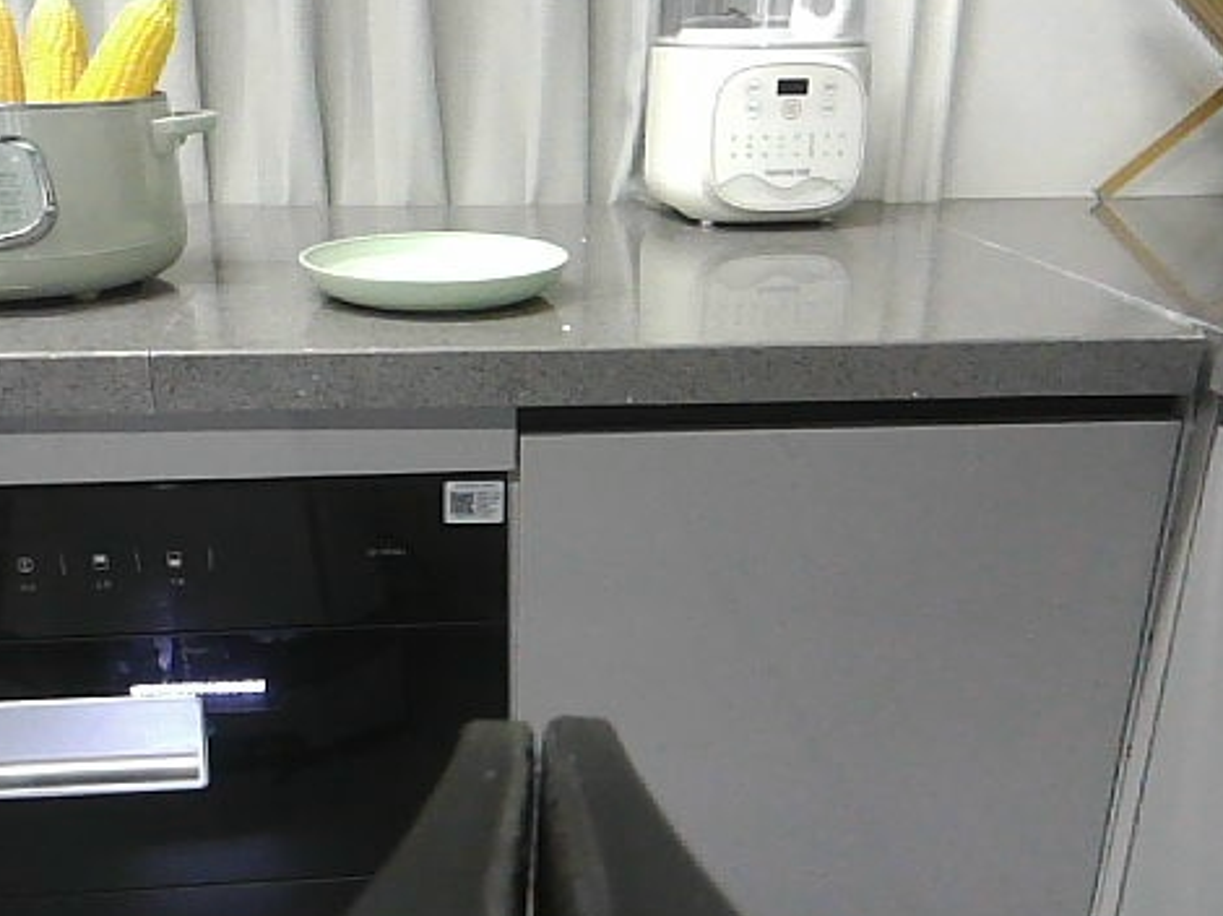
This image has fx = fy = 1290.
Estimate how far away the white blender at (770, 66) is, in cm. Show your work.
Actual span: about 20.8 cm
Edges: (649, 66), (867, 66)
Apparent span = 867 - 649 = 218 px
Depth = focal length * actual span / apparent span = 1290 * 20.8 / 218 = 123.1 cm
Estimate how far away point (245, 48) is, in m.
1.357
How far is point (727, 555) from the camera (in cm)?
89.7
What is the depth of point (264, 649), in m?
0.895
